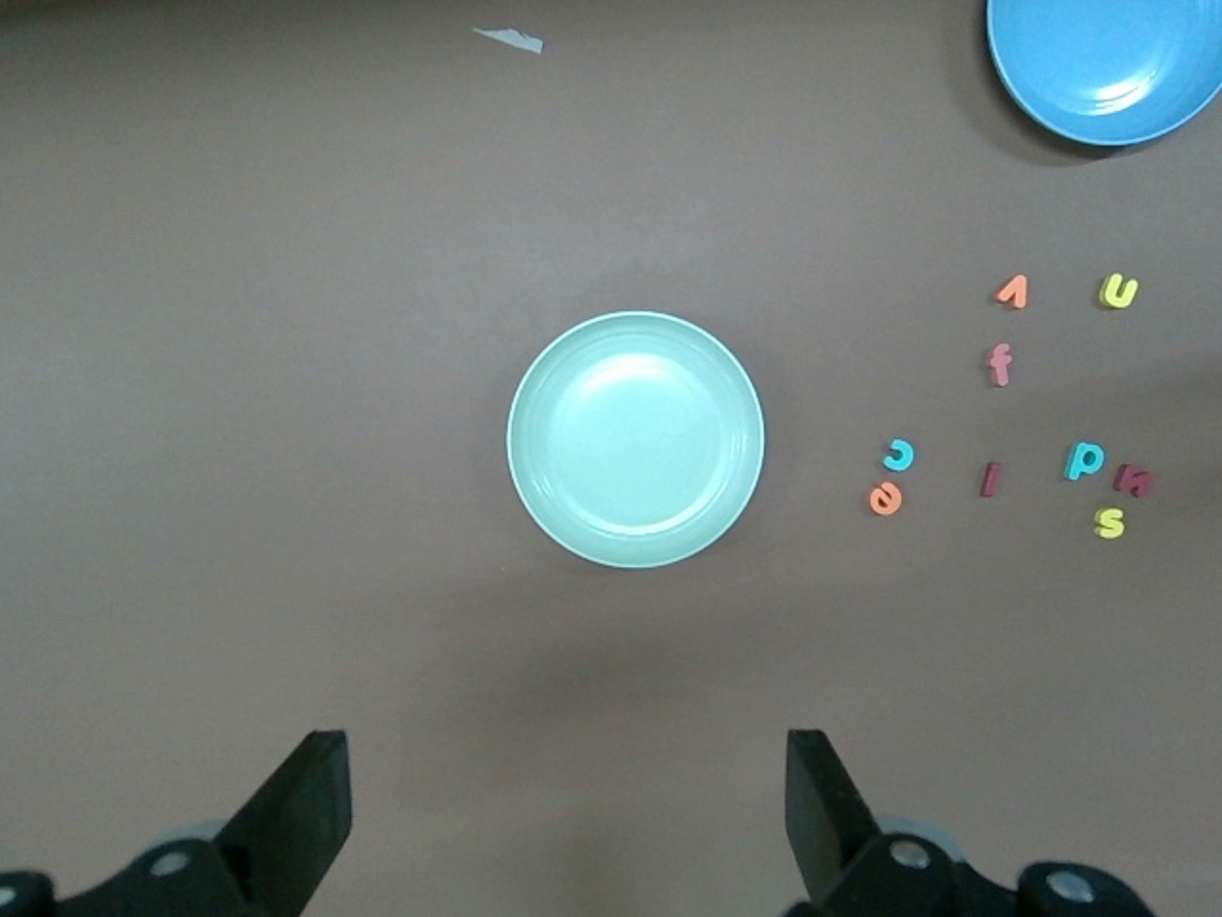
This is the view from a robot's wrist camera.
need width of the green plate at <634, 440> 19.8 centimetres
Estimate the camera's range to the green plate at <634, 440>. 58.8 centimetres
